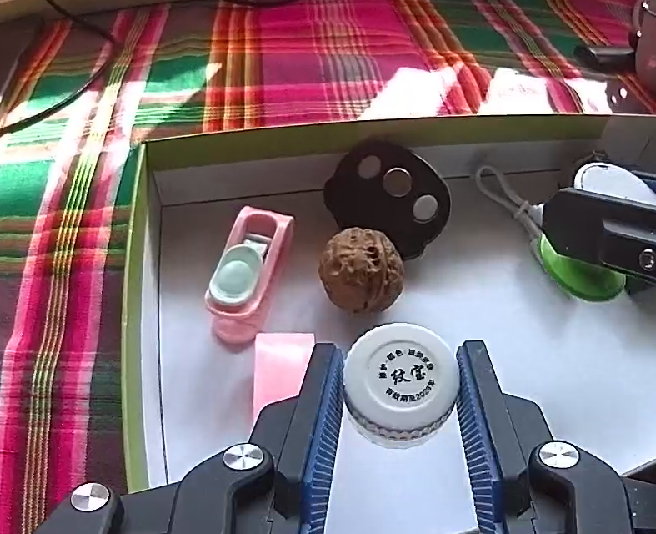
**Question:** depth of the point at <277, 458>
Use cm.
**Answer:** approximately 8.5 cm

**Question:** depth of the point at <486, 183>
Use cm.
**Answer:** approximately 21.7 cm

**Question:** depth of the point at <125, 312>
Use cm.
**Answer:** approximately 13.4 cm

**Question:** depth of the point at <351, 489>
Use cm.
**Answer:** approximately 14.2 cm

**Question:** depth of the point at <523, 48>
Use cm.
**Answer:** approximately 30.3 cm

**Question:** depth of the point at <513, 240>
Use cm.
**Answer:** approximately 19.9 cm

